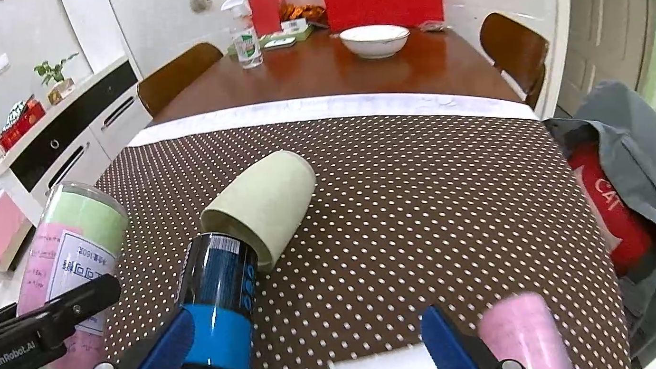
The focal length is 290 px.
Point to the pale green cup, then give the depth in cm. Answer "NOT_FOUND" if you can't see it. (263, 209), 23 cm
Depth of the dotted tablecloth at (401, 199) from the viewer? Round it. Answer "NOT_FOUND" if you can't see it. 29 cm.
Find the wooden table and give the pixel. Answer "NOT_FOUND" if you can't see it. (330, 76)
